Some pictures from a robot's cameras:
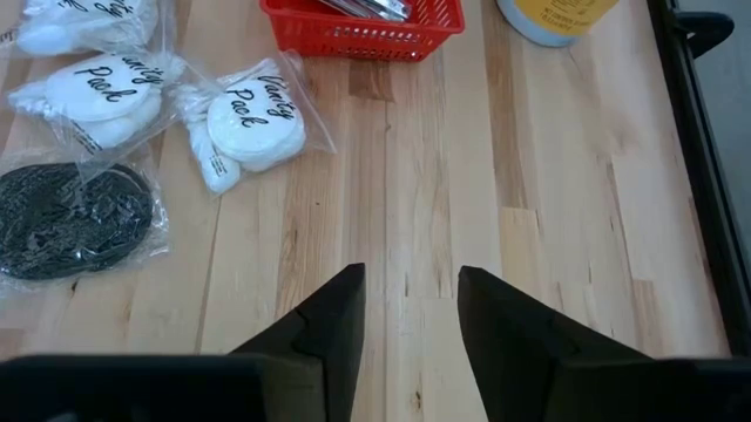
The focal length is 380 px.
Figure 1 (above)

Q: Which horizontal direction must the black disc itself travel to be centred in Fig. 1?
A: right
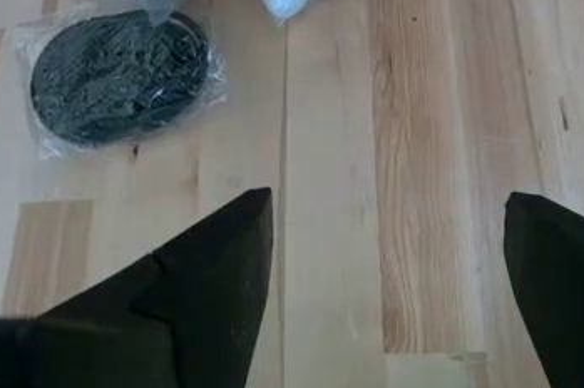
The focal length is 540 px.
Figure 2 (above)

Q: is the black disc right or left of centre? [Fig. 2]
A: left
